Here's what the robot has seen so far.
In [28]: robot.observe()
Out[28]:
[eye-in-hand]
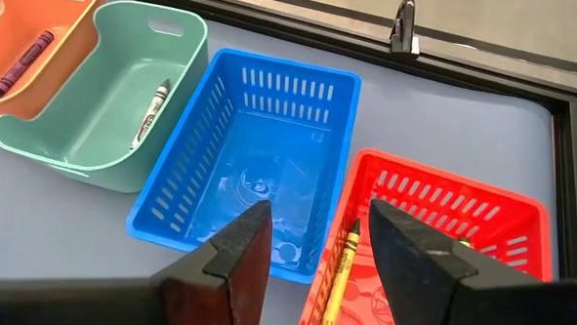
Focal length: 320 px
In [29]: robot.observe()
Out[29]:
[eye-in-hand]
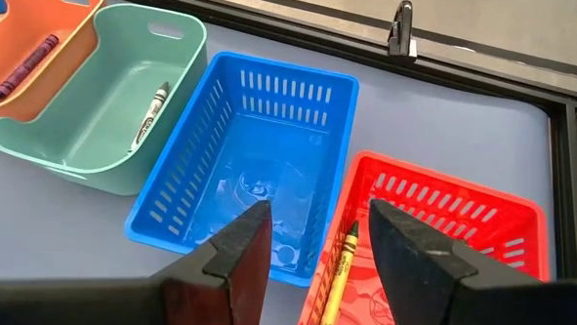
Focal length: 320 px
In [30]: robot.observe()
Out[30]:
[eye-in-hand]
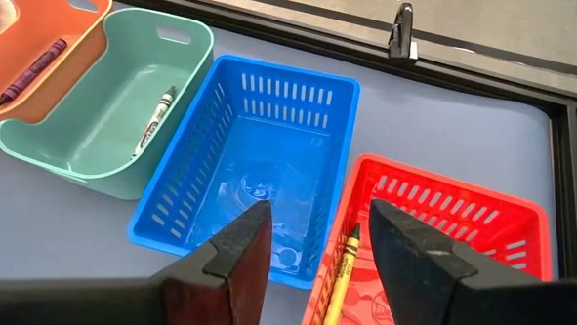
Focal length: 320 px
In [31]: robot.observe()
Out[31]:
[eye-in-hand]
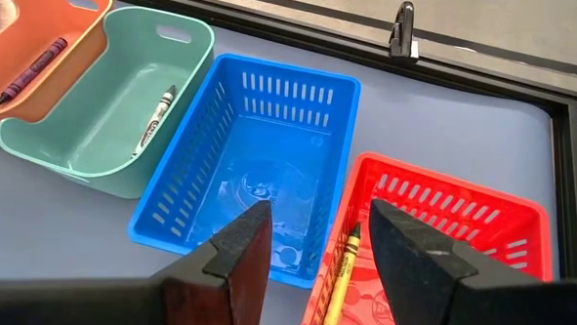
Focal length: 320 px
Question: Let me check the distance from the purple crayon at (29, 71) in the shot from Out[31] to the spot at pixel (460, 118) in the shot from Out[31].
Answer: around 39.8 cm

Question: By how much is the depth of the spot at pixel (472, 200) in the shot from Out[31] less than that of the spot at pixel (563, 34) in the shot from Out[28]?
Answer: 141.3 cm

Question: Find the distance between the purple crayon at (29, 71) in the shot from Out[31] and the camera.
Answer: around 29.6 cm

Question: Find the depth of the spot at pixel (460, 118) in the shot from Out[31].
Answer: around 28.5 cm

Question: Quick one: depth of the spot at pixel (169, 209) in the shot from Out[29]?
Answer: around 21.1 cm

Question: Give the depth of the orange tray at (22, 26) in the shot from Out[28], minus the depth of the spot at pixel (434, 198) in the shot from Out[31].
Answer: 10.4 cm

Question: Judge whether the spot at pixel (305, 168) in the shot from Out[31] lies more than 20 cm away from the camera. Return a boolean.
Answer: true

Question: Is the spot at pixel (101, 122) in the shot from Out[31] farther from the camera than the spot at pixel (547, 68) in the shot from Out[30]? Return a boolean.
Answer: false

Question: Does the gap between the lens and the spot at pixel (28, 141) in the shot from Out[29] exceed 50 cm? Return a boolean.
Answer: false

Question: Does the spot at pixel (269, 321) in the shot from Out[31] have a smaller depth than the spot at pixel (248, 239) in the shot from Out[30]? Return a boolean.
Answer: false

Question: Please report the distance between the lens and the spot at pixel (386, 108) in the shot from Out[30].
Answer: around 29.3 cm

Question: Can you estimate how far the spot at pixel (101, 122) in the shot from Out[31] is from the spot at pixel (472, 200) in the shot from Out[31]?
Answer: around 29.5 cm

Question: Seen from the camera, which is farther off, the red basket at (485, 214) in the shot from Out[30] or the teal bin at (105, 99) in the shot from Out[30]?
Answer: the teal bin

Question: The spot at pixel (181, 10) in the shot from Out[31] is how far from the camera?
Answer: around 35.6 cm

